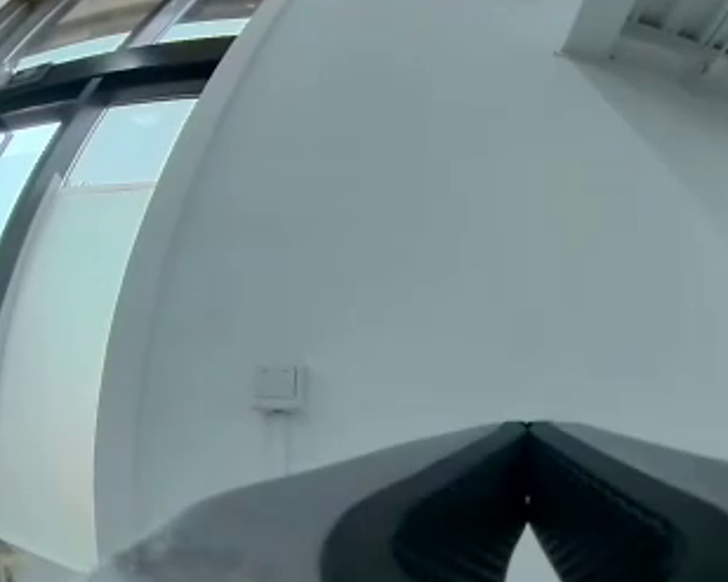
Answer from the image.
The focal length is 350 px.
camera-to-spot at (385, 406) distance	63.6 cm
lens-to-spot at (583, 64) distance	98.0 cm
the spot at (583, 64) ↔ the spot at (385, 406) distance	132.4 cm
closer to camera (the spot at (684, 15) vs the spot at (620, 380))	the spot at (620, 380)
